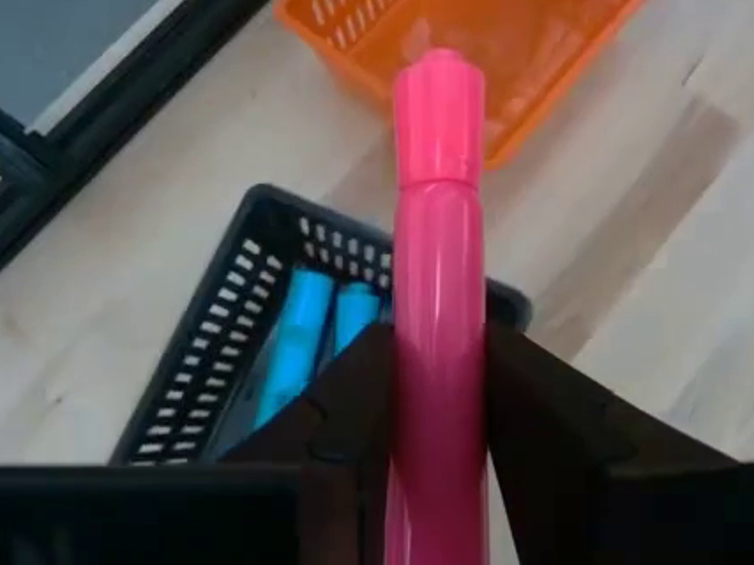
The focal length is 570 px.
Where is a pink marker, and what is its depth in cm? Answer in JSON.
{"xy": [438, 486], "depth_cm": 8.9}
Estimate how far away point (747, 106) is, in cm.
27.1
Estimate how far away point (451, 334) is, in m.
0.09
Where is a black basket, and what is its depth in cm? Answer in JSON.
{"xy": [285, 232], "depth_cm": 23.2}
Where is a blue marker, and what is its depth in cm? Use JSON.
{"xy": [311, 285], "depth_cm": 23.2}
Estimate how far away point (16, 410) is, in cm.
25.2
